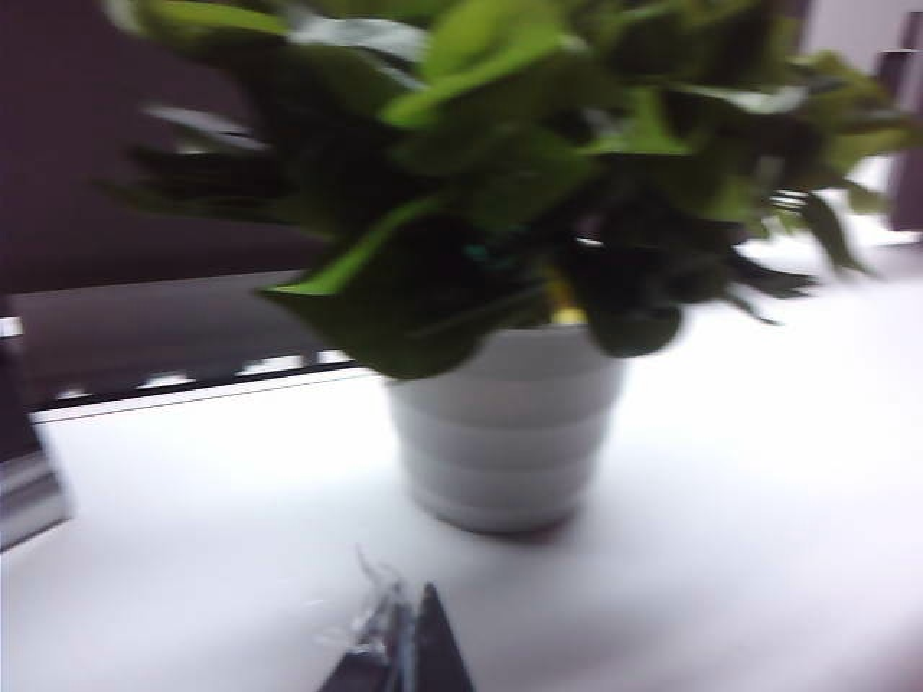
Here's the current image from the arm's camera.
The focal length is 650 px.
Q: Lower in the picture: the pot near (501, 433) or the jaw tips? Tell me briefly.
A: The jaw tips are lower in the picture.
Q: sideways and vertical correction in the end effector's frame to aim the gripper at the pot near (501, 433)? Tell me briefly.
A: Shift 21 millimetres right and 109 millimetres down.
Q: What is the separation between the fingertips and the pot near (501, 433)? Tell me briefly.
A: That's about 221 millimetres.
